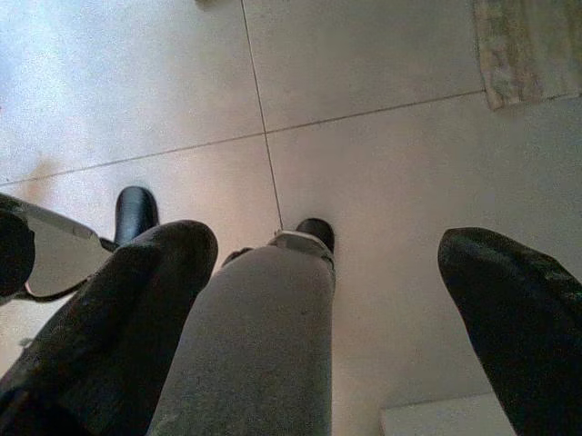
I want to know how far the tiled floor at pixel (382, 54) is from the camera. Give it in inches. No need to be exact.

22 in.

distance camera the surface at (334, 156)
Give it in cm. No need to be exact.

Close to 59 cm.

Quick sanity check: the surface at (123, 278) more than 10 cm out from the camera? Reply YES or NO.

NO

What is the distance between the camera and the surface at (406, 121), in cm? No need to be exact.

Close to 58 cm.

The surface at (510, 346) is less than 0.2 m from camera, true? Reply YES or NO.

YES

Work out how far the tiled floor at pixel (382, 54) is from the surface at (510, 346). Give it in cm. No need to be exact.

Close to 57 cm.

